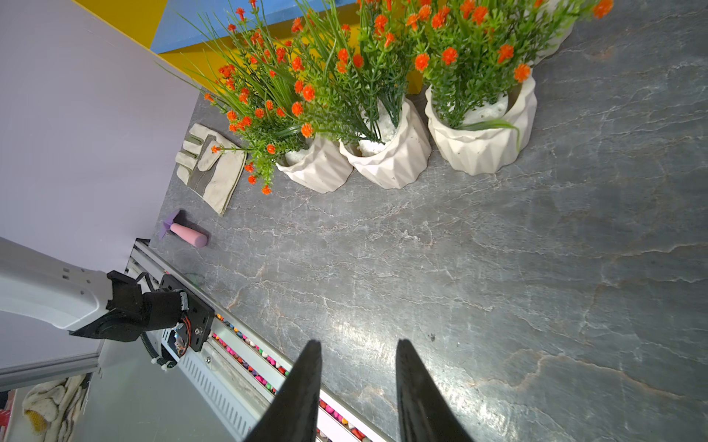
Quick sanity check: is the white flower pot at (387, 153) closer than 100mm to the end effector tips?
no
